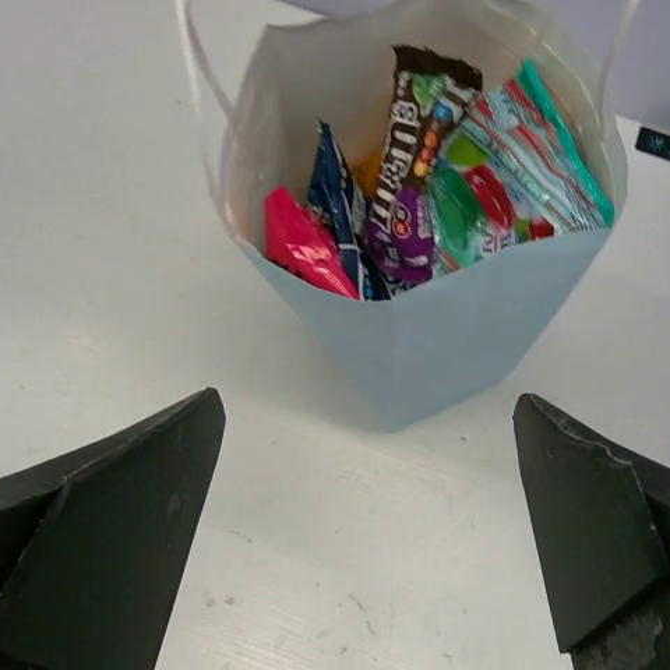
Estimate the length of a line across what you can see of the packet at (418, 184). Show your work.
Physical size ≈ 12.3 cm
Opposite edges: (403, 281), (440, 57)
Size in pixels = √((440 − 403)² + (281 − 57)²) = 227 px
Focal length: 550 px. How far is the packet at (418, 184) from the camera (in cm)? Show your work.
Distance = focal length × physical size ÷ size in pixels = 550 × 12.3 ÷ 227 = 29.8 cm
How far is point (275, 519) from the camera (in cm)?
46.2
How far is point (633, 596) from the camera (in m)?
0.079
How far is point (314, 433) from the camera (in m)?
0.485
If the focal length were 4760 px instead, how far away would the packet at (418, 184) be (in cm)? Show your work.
Distance = focal length × physical size ÷ size in pixels = 4760 × 12.3 ÷ 227 = 257.9 cm
